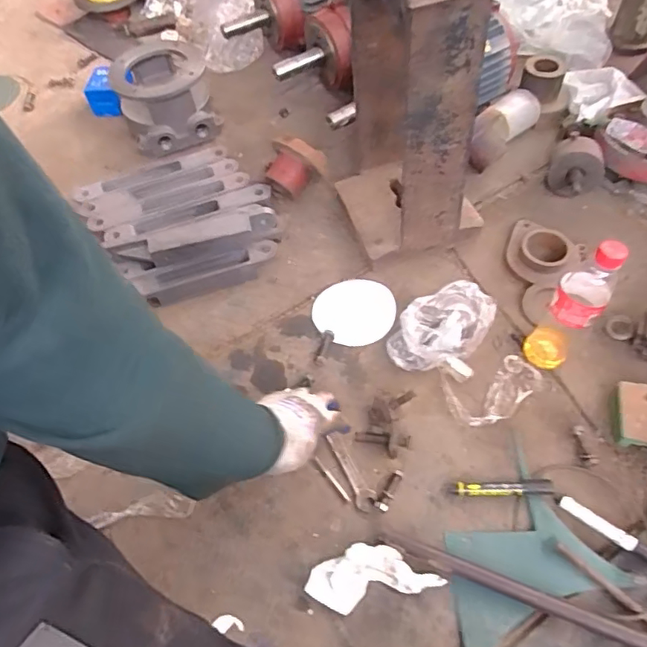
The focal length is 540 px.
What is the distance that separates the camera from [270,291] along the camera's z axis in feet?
3.00

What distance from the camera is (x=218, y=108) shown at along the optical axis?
3.859 feet

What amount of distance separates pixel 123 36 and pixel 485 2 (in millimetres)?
1073

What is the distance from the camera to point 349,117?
987 millimetres

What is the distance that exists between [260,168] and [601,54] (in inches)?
30.80

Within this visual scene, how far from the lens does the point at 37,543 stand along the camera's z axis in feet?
1.04

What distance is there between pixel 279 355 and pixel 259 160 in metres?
0.46

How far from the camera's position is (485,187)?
1.02 m

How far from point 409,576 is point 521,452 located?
0.23 m

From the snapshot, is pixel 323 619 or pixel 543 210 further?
pixel 543 210

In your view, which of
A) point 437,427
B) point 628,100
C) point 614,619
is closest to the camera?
point 614,619

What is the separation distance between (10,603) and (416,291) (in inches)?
27.25

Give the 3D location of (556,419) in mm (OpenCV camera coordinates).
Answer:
(327, 134, 762)

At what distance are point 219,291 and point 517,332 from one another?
1.583 feet

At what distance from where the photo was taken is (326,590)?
65.3 cm

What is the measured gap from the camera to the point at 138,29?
1.35 m

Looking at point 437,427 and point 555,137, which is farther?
point 555,137

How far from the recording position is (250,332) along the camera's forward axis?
864 millimetres

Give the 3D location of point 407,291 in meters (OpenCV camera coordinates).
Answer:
(0.136, -0.052, 0.879)

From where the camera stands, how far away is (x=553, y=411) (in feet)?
2.52

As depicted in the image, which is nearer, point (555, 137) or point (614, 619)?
point (614, 619)

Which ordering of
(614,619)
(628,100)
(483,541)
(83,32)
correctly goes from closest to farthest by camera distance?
(614,619)
(483,541)
(628,100)
(83,32)

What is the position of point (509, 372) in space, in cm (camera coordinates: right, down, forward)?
(27.5, 7.2, 80.4)
